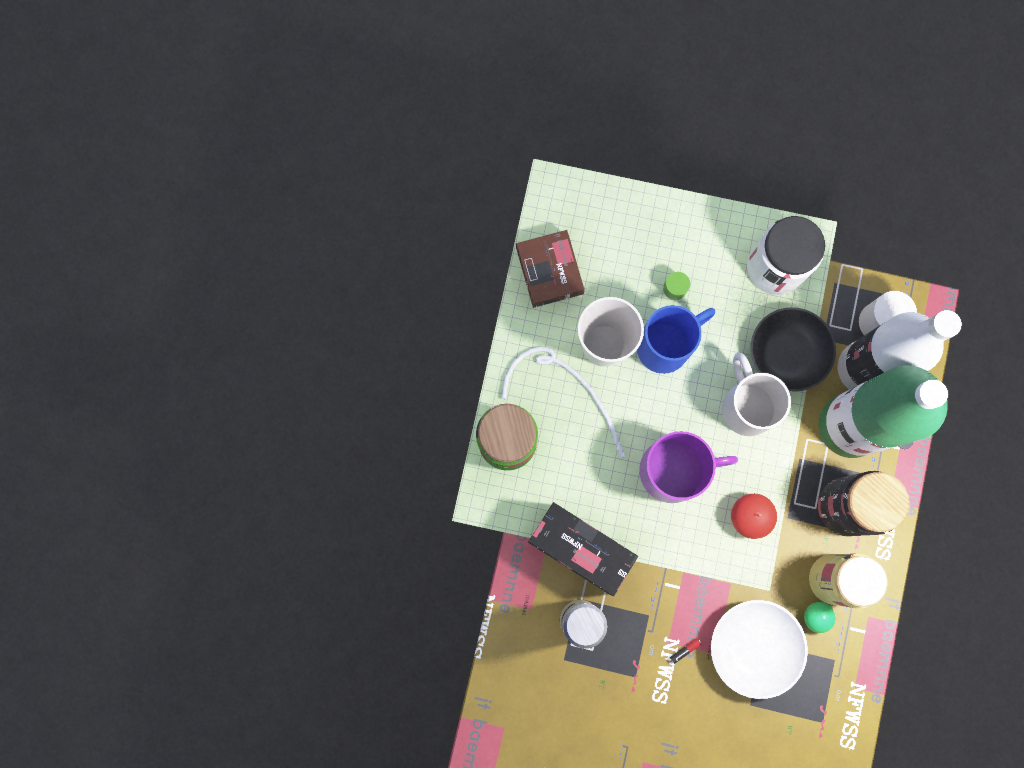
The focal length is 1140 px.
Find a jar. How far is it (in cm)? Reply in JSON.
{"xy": [848, 580], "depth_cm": 138.0}
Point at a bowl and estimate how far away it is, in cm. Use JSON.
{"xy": [794, 348], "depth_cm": 155.3}
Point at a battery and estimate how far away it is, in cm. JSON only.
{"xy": [685, 650], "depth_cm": 148.9}
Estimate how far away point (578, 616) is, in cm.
137.4
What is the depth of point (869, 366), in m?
1.427
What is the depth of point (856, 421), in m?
1.376
